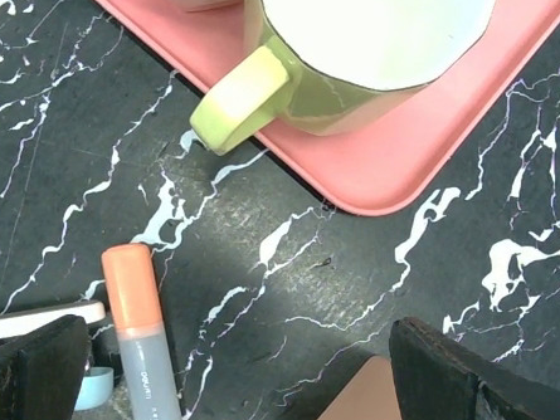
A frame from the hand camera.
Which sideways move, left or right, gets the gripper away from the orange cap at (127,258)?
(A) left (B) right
B
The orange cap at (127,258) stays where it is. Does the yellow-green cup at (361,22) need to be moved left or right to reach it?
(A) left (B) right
A
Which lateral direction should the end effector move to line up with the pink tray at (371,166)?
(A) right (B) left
A
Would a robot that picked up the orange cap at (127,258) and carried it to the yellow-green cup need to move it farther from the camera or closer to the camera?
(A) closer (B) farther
A
